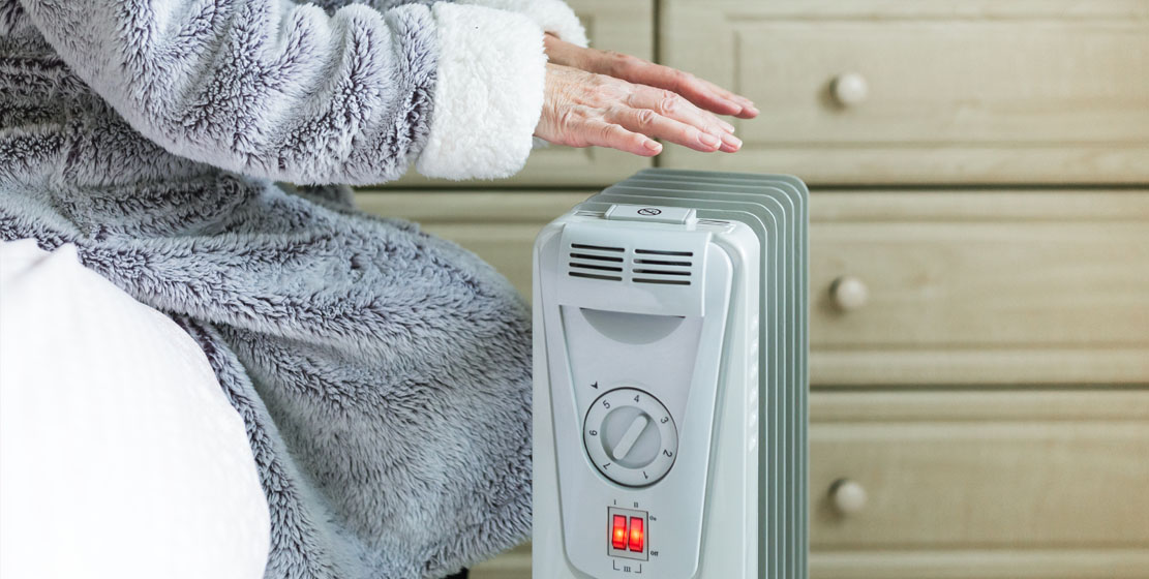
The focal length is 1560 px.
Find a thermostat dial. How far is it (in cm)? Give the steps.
Location: (630, 436)
Edge pixels: (601, 395), (660, 479)
Apparent size = sqrt((660 - 601)^2 + (479 - 395)^2) = 103 px
Actual size: about 6.5 cm
Distance = focal length * actual size / apparent size = 1560 * 6.5 / 103 = 98.4 cm
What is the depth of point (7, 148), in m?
1.074
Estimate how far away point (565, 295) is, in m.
0.985
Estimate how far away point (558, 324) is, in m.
0.994
